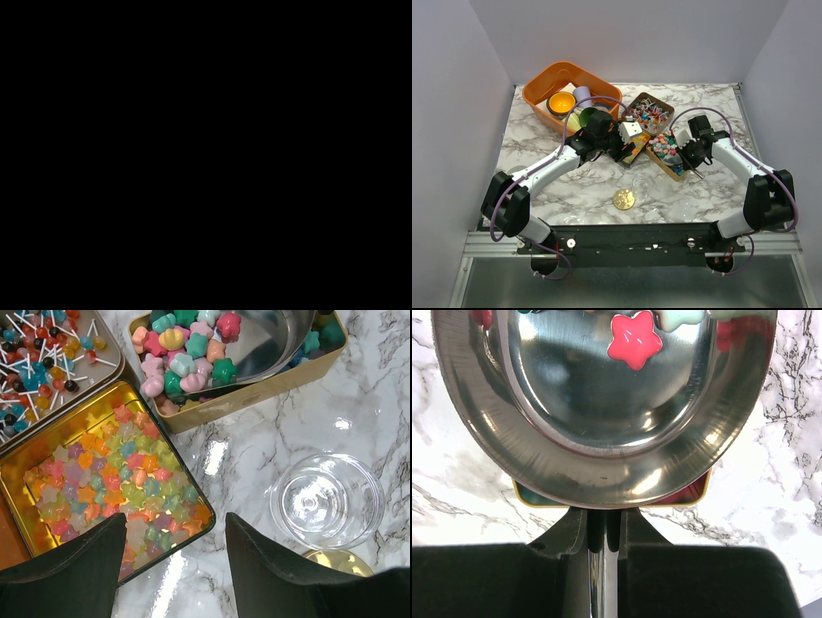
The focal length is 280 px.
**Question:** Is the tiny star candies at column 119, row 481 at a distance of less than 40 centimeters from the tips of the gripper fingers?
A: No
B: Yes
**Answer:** B

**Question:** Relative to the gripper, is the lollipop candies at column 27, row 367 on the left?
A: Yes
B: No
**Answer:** A

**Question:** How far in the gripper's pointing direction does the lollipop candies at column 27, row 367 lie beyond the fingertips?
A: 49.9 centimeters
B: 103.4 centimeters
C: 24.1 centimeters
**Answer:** C

